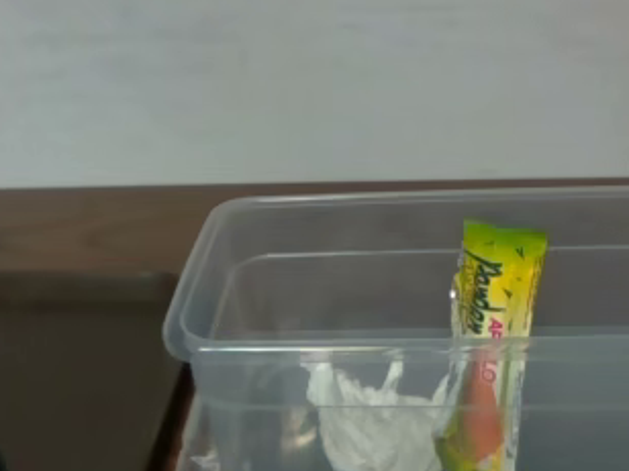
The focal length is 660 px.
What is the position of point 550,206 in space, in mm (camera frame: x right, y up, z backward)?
(121, 15, -338)

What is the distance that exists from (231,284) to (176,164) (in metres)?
0.330

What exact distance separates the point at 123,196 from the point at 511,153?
0.356m

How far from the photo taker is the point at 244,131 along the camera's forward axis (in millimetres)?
607

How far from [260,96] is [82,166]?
0.186m

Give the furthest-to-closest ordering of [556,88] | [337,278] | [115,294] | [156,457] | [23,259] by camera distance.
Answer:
[556,88] → [23,259] → [115,294] → [337,278] → [156,457]

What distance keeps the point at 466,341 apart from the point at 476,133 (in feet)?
1.277

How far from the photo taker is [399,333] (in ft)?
1.257

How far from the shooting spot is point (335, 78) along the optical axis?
22.82 inches

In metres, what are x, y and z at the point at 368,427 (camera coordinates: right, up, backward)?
(0.021, -0.076, -0.259)

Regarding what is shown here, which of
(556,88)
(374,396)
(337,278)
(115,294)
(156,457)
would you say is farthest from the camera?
(556,88)

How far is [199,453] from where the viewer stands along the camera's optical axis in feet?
1.062

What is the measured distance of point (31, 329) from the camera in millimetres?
430

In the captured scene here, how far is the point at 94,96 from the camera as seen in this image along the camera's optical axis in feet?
1.978

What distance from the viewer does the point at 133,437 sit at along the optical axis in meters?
0.338

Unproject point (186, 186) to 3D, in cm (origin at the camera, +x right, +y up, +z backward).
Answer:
(-12.0, 4.6, -62.9)

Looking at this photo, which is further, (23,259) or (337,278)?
(23,259)

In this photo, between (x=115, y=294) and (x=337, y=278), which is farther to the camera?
(x=115, y=294)

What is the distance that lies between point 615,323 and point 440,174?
0.880 ft

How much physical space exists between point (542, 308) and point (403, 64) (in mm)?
279

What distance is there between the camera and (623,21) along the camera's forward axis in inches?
21.25

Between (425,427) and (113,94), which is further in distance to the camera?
(113,94)

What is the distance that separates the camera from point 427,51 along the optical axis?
0.564 m
